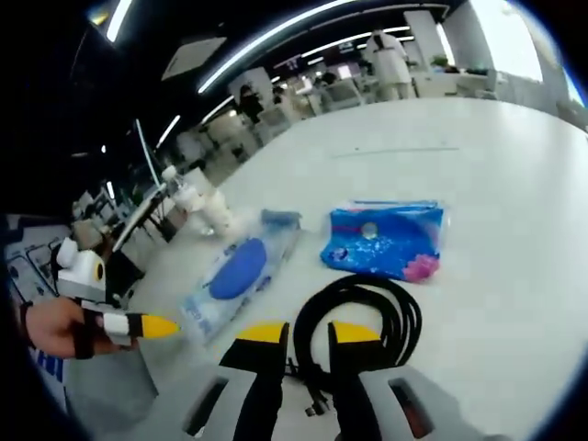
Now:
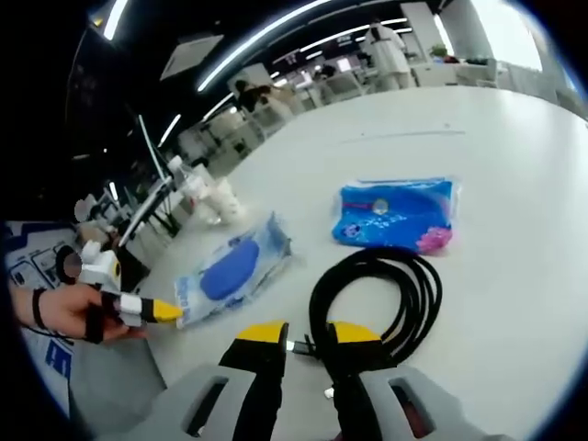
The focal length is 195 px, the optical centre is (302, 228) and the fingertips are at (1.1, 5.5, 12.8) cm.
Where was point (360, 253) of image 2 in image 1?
[346, 278]
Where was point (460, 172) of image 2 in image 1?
[453, 192]
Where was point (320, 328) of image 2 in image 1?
[304, 351]
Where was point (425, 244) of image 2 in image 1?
[412, 273]
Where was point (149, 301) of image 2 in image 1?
[137, 317]
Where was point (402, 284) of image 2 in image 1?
[385, 311]
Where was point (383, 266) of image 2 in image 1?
[367, 293]
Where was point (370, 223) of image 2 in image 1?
[358, 248]
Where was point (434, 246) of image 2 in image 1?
[420, 275]
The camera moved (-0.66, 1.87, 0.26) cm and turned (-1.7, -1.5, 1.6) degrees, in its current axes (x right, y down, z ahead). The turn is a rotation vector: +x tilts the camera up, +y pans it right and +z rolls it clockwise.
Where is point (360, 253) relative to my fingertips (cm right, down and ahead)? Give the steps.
In image 1: (346, 278)
Lens distortion: too large to triangulate
Depth by eye ~ 17.8 cm
Right of the camera ~ 5.5 cm
Down from the camera ~ 2.3 cm
From the fingertips = (right, down, depth) - fingertips = (5.5, 2.3, 17.8) - (1.1, 5.5, 12.8) = (4.4, -3.2, 5.0) cm
Is that point where the fingertips would close? no
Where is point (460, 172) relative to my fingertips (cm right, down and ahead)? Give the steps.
In image 1: (453, 192)
Lens distortion: too large to triangulate
Depth by eye ~ 18.9 cm
Right of the camera ~ 21.3 cm
Down from the camera ~ -7.6 cm
From the fingertips = (right, down, depth) - fingertips = (21.3, -7.6, 18.9) - (1.1, 5.5, 12.8) = (20.2, -13.1, 6.1) cm
Is that point where the fingertips would close? no
